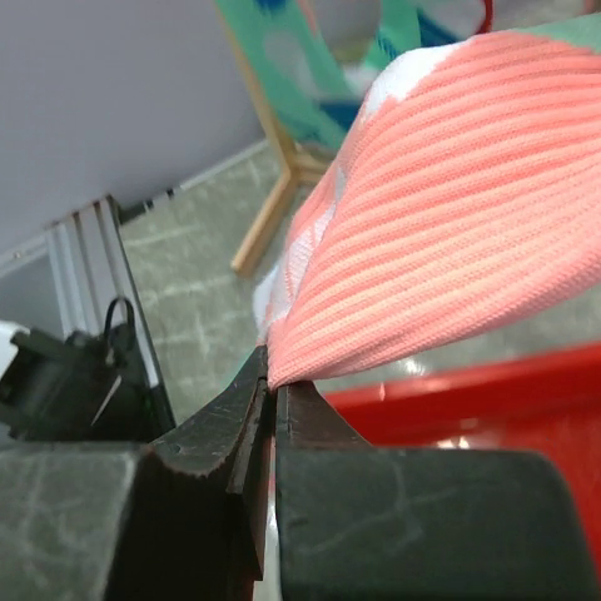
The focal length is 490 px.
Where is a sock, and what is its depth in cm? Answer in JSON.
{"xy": [508, 165], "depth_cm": 10.8}
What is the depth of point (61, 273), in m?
0.585
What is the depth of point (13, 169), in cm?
55.1
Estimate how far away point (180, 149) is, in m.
0.610
